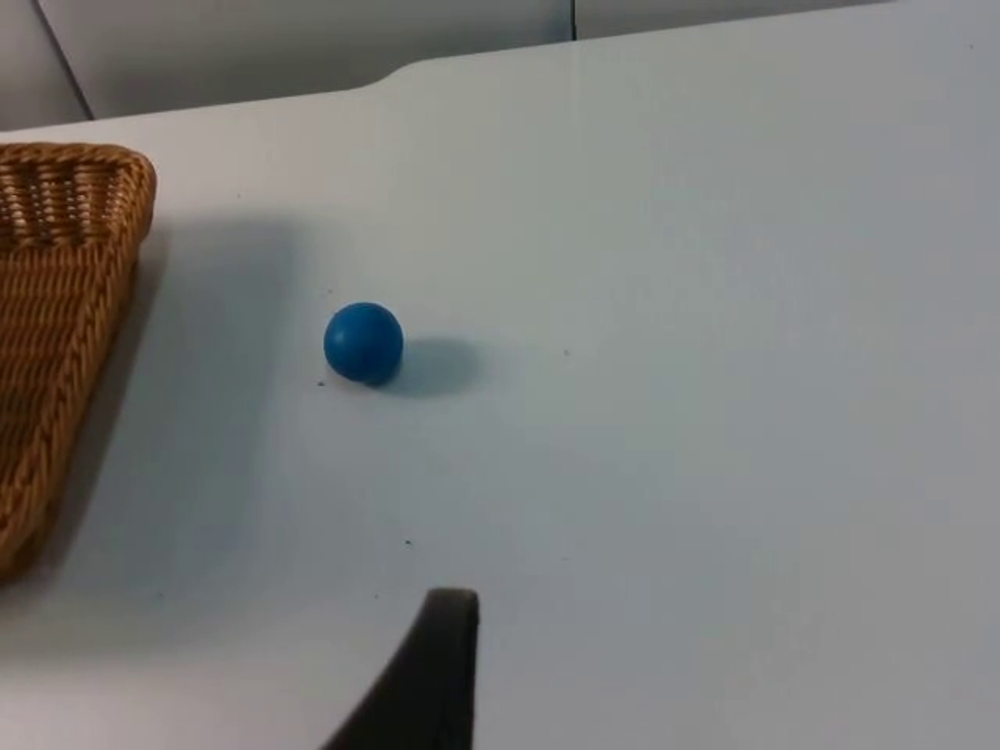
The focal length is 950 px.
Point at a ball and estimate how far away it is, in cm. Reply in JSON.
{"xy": [361, 342], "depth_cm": 46.4}
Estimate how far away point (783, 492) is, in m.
0.419
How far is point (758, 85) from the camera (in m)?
0.645
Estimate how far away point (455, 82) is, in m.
0.680
